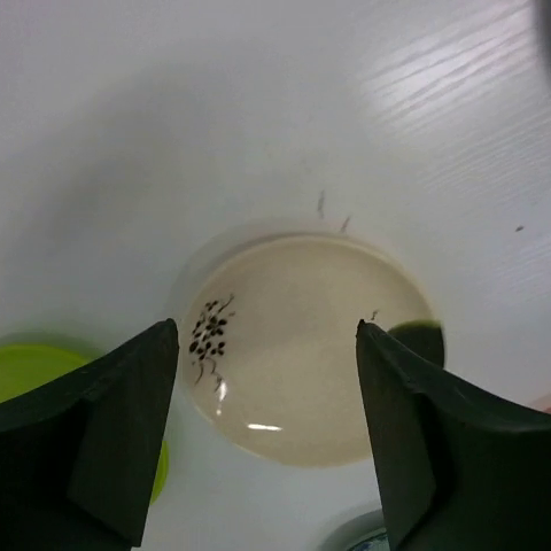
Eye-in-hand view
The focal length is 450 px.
Q1. How far is the lime green plate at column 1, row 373 in front of your fingers, counting only the direction they point? A rough figure will do.
A1. 0.05 m.

Q2. Could you work out how far sideways the hand needs to shift to line up with the lime green plate? A rough figure will do.
A2. 0.17 m left.

